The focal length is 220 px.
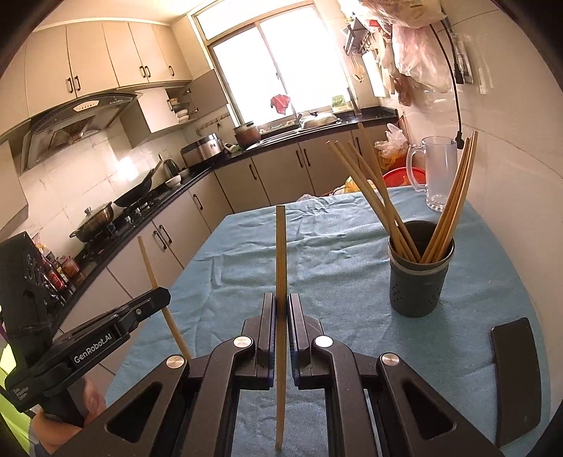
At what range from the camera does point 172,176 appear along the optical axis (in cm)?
169.9

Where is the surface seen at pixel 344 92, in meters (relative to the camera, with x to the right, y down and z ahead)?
(0.586, -1.322, 1.495)

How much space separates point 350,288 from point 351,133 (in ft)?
4.084

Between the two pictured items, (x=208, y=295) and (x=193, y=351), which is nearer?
(x=193, y=351)

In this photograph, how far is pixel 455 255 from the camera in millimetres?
267

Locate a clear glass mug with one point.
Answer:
[436, 172]

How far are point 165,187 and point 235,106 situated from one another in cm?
107.6

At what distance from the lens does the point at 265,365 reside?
0.225 ft

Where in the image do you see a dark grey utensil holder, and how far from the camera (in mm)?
[418,281], 189 mm

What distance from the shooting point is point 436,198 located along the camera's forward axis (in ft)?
1.203

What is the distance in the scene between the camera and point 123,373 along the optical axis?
0.915 feet

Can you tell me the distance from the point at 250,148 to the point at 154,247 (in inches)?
40.12

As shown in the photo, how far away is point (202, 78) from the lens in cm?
157.5

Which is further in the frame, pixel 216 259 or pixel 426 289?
pixel 216 259

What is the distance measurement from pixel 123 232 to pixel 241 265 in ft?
3.063

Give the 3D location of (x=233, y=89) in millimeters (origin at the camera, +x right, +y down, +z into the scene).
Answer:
(-439, -1523, 1715)

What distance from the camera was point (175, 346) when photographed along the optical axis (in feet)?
1.029

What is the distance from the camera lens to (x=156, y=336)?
343 mm

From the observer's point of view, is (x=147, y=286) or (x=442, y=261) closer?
(x=442, y=261)
